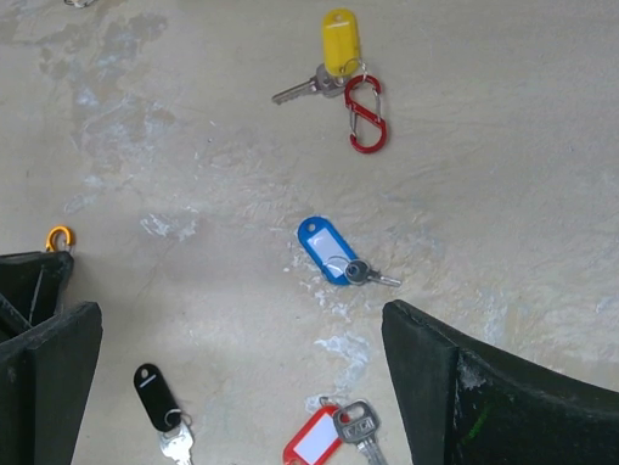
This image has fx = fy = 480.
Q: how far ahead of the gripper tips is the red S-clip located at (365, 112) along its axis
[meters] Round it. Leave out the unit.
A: 0.18
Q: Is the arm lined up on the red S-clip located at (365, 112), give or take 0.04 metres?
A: No.
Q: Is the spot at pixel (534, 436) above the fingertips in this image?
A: No.
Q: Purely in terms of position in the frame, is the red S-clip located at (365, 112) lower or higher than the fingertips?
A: Higher.
